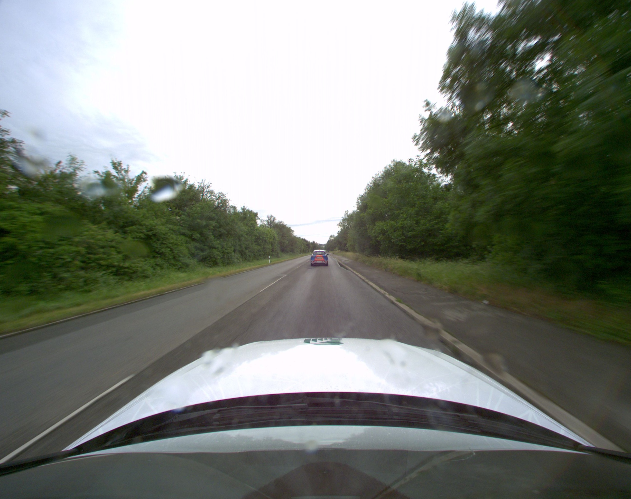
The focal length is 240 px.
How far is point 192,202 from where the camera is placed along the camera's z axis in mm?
25112

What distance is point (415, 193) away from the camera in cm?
1710

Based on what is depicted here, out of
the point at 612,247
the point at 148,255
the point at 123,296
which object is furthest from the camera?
the point at 148,255

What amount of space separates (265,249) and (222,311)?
37100 millimetres

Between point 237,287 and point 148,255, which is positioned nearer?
point 237,287

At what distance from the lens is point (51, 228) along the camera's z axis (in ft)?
31.2

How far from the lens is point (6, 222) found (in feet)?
29.1

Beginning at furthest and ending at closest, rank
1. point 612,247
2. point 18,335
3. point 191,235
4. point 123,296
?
point 191,235 > point 123,296 > point 18,335 > point 612,247

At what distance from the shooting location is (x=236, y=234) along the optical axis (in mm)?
27395

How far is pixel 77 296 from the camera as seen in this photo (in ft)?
28.7

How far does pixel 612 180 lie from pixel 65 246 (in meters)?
16.9

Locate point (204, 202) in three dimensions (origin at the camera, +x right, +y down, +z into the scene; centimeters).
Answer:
(-1262, -490, 2575)

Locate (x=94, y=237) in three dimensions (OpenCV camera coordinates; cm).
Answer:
(-1073, -51, 1126)

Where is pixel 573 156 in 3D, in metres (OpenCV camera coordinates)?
(3.62, -1.30, 3.37)

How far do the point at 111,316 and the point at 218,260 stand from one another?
1770 cm

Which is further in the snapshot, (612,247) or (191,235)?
(191,235)

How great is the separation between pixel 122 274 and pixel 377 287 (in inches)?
522

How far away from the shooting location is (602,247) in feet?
12.3

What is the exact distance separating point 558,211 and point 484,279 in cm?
291

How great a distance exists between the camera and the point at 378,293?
25.9 ft

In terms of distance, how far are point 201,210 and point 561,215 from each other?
24.9 meters

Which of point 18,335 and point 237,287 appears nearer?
point 18,335

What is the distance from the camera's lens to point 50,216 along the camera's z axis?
10375mm
